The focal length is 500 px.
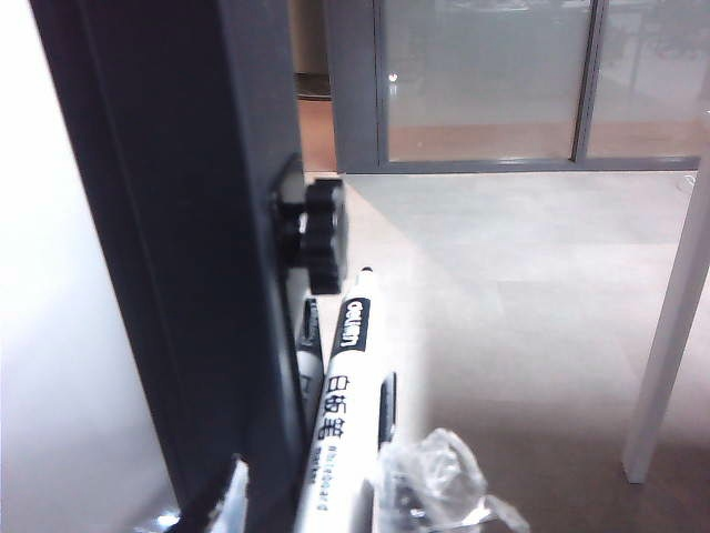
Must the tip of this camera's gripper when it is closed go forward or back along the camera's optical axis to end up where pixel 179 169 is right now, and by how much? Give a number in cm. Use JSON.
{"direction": "back", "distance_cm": 2.1}

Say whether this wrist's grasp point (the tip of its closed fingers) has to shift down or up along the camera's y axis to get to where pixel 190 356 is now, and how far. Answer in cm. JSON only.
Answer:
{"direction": "up", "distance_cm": 2.0}

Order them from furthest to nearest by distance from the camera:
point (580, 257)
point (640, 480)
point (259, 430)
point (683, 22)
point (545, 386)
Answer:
1. point (683, 22)
2. point (580, 257)
3. point (545, 386)
4. point (640, 480)
5. point (259, 430)

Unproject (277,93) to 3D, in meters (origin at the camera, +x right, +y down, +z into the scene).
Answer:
(-0.014, -0.030, 0.087)

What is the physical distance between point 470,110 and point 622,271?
3.634 feet

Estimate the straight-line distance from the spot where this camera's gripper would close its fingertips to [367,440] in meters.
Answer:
0.014

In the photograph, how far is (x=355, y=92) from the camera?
7.993ft

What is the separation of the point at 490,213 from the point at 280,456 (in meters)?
2.184

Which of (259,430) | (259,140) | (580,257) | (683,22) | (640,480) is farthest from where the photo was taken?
(683,22)

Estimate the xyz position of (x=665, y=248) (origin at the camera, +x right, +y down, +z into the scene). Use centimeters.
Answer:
(112.1, -6.2, 187.2)

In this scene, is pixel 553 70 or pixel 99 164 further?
pixel 553 70

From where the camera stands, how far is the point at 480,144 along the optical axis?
2525 mm

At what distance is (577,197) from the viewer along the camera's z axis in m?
2.331

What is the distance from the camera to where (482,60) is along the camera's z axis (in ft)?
7.670

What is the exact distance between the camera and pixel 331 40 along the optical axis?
2.337m

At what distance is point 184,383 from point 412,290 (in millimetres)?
1594

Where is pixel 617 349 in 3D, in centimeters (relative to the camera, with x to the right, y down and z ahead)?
(69.8, 23.0, 138.3)

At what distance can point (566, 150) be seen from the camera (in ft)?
8.245

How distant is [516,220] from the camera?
6.979 ft

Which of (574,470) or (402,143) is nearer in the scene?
(574,470)

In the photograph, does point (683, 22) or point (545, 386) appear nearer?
point (545, 386)

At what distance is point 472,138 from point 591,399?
5.244ft

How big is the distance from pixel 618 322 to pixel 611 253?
0.450 m

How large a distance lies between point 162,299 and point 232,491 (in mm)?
36

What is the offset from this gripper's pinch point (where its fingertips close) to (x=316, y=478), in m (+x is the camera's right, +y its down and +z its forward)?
(0.000, 0.004, 0.002)

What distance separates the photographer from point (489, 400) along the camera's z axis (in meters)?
1.232

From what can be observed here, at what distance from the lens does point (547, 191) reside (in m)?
2.397
